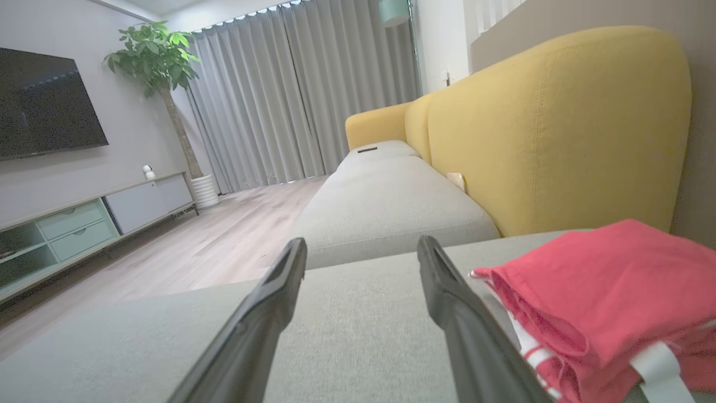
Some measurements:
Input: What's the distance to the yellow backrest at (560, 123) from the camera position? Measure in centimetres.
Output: The camera is 47.9 cm from the yellow backrest at (560, 123).
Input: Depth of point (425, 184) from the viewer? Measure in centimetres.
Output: Roughly 90.4 cm from the viewpoint.
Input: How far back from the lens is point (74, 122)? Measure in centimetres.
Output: It's about 207.5 cm away.
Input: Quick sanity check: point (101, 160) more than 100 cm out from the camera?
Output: Yep.
